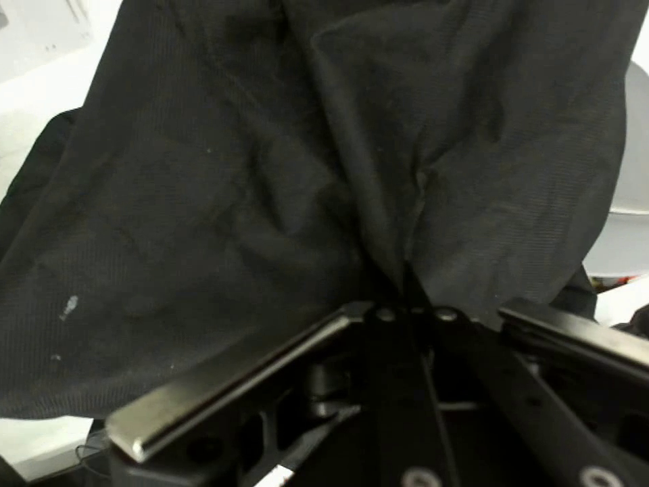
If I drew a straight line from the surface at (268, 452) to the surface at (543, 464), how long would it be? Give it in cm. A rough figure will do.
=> 5 centimeters
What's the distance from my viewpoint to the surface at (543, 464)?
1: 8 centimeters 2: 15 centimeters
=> 1
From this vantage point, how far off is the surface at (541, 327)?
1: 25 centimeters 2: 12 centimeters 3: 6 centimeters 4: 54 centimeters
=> 2
